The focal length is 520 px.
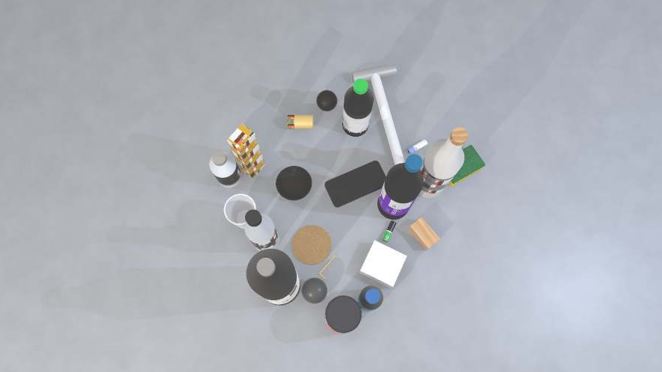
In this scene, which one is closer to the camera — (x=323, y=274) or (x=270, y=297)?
(x=270, y=297)

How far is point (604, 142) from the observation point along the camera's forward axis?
1.275 meters

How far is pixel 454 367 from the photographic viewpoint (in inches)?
44.14

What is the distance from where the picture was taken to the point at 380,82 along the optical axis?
1289 millimetres

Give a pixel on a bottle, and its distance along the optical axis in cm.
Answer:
[273, 276], 89.4 cm

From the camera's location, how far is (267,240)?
1.070 m

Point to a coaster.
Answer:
(311, 244)

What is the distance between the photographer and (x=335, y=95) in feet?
4.141

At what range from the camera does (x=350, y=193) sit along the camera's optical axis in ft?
4.009

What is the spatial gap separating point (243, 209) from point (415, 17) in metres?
0.677

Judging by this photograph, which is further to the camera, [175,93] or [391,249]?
[175,93]

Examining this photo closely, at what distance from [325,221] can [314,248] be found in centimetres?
6.8

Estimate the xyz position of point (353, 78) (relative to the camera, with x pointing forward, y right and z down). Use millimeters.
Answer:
(1302, 55, -269)

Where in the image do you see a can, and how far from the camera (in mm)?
(343, 314), 1044 mm

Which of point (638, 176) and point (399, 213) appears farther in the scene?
point (638, 176)

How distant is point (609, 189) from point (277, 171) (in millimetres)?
794

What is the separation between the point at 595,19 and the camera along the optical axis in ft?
4.511

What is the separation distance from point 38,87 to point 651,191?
1523mm

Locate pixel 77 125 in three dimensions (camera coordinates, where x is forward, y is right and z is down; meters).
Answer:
(1.273, -0.622, -0.148)

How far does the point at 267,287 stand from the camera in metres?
0.912
